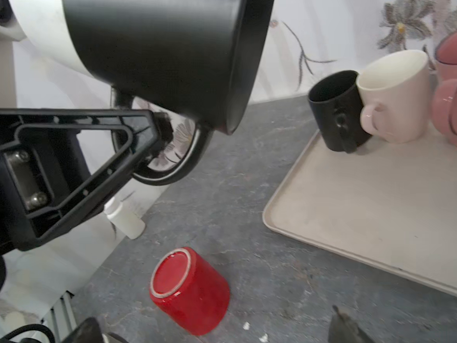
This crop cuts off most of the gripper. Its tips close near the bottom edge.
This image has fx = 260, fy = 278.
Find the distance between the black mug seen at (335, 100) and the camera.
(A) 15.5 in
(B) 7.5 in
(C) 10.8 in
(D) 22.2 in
A
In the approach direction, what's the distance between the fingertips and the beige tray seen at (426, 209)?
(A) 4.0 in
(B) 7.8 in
B
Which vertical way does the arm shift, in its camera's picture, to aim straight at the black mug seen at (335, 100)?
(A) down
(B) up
B
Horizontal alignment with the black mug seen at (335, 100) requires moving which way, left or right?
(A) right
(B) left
A
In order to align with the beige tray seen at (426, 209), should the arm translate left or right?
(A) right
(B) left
A
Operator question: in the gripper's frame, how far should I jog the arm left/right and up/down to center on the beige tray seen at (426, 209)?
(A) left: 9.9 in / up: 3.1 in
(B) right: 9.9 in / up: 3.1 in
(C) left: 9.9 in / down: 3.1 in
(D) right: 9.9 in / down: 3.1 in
D
